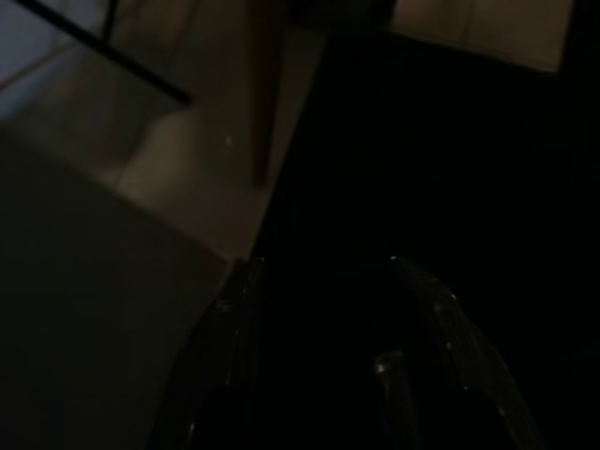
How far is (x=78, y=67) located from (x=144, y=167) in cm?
30.8

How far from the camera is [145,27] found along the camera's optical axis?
2.893ft

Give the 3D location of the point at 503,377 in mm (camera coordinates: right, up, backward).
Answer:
(36, -28, -68)

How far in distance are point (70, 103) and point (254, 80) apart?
64.1 centimetres

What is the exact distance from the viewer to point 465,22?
84.2cm

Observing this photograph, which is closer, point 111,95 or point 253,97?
point 253,97

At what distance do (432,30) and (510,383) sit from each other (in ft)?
3.083

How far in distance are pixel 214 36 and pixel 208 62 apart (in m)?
0.068

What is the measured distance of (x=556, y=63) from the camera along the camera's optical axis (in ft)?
2.652

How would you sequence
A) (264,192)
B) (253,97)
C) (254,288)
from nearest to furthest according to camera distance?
1. (254,288)
2. (253,97)
3. (264,192)

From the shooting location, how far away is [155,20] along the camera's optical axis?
883 millimetres

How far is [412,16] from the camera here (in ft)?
2.800

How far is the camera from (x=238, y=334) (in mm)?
75

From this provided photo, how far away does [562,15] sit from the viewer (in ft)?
2.734

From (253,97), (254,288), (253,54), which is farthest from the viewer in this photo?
(253,97)

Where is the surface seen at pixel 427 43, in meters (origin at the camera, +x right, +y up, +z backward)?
(0.275, 0.404, -0.836)

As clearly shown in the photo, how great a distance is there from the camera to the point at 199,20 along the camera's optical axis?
2.869 feet

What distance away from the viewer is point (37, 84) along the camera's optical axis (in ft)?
2.873

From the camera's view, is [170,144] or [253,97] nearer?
[253,97]

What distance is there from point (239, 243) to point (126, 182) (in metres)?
0.299

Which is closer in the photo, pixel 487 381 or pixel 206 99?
pixel 487 381

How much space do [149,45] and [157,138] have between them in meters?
0.233

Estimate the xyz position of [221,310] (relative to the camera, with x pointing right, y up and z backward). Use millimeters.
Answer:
(-18, -18, -80)
